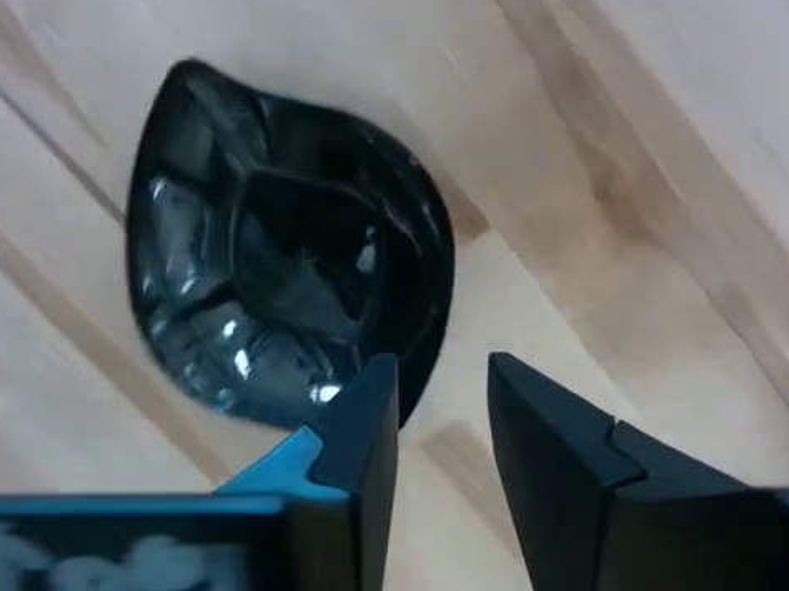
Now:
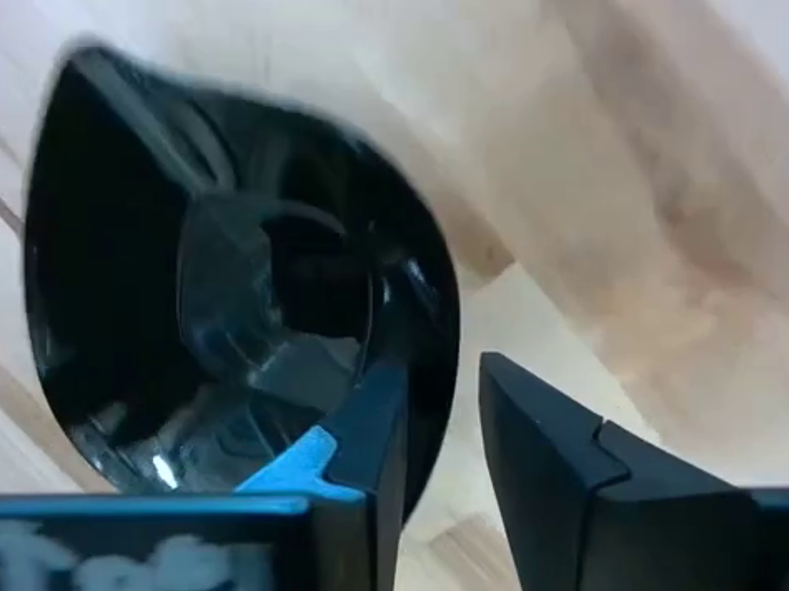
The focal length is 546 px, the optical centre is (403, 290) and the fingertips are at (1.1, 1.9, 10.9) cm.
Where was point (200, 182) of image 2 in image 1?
[255, 161]
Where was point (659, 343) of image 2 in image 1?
[594, 289]
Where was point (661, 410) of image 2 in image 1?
[596, 340]
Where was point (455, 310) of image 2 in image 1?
[451, 262]
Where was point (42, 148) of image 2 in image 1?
[145, 137]
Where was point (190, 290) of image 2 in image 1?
[240, 241]
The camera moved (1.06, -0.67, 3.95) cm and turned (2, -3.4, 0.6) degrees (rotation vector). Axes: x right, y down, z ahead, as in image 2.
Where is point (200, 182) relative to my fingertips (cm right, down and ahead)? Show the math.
In image 1: (255, 161)
Lens distortion: small
With the camera's turn undone = (255, 161) rotated by (-2, 3.4, -0.6) degrees = (289, 184)
Parallax in x = 289 - 200 = 89 px
Pixels from centre = 289 - 403 = -114 px
Depth = (focal length · move right - pixels from centre · move ahead) / parallax = (546 · 1.06 - (-114) · 3.95) / 89 = (578.76 - (-450.3)) / 89 = 1029.06 / 89 = 11.6 cm
Right of the camera = (x - centre x) · depth / focal length = (200 - 403) · 11.6 / 546 = -4.3 cm
Down from the camera = (y - centre y) · depth / focal length = (182 - 290) · 11.6 / 546 = -2.3 cm
From the fingertips = (right, down, depth) - fingertips = (-4.3, -2.3, 11.6) - (1.1, 1.9, 10.9) = (-5.4, -4.2, 0.7) cm
Would the fingertips close on that exact spot? no
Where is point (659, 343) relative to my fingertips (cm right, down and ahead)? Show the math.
In image 1: (594, 289)
Lens distortion: small
With the camera's turn undone = (594, 289) rotated by (-2, 3.4, -0.6) degrees = (631, 306)
Parallax in y = 306 - 343 = -37 px
Pixels from centre = 306 - 290 = 16 px
Depth = (focal length · move down - pixels from centre · move ahead) / parallax = (546 · (-0.67) - 16 · 3.95) / (-37) = (-365.82 - 63.2) / (-37) = -429.02 / (-37) = 11.6 cm
Right of the camera = (x - centre x) · depth / focal length = (659 - 403) · 11.6 / 546 = 5.4 cm
Down from the camera = (y - centre y) · depth / focal length = (343 - 290) · 11.6 / 546 = 1.1 cm
From the fingertips = (right, down, depth) - fingertips = (5.4, 1.1, 11.6) - (1.1, 1.9, 10.9) = (4.3, -0.8, 0.7) cm
Would the fingertips close on that exact spot? maybe
